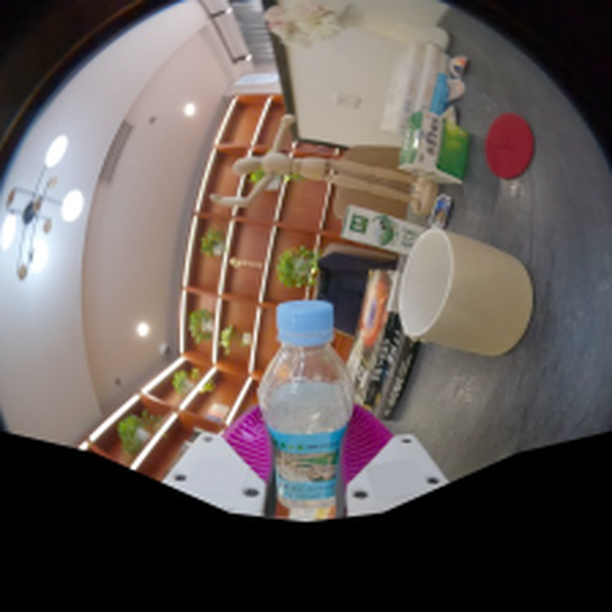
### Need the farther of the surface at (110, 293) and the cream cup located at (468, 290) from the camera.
surface at (110, 293)

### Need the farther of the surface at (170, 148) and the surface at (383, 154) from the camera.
surface at (170, 148)

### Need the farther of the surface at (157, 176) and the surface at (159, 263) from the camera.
surface at (159, 263)

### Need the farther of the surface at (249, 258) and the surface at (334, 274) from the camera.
surface at (249, 258)

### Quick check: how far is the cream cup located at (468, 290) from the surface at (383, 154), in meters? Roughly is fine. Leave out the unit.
1.0

